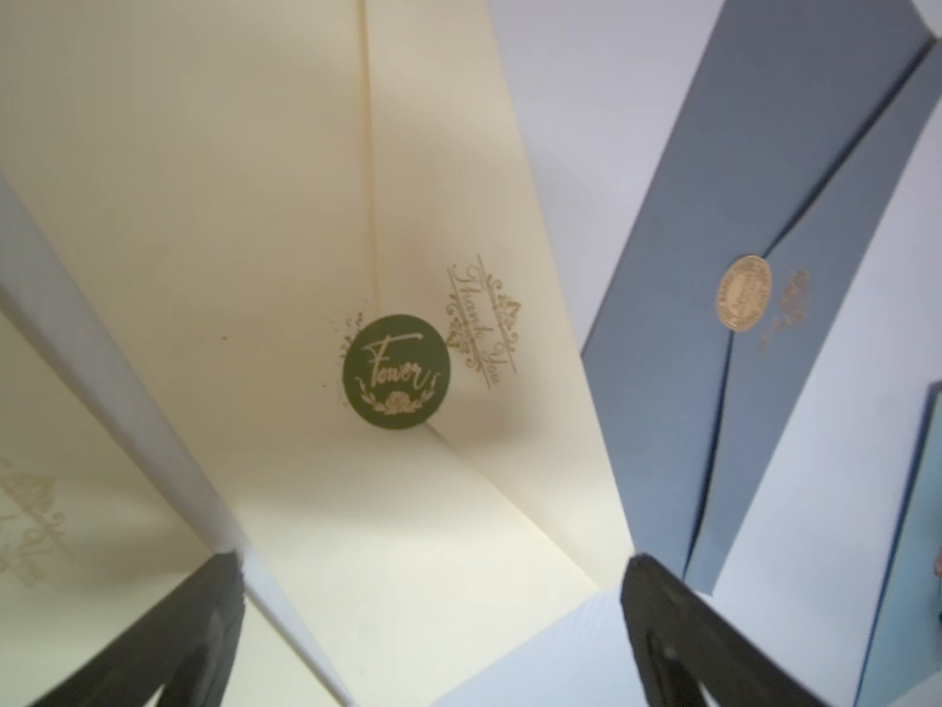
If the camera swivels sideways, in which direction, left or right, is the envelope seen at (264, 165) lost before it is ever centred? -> right
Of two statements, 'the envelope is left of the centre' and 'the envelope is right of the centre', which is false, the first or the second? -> the second
